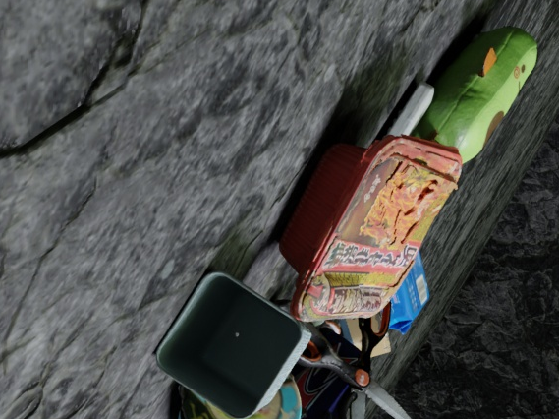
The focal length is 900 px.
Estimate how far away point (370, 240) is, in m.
0.789
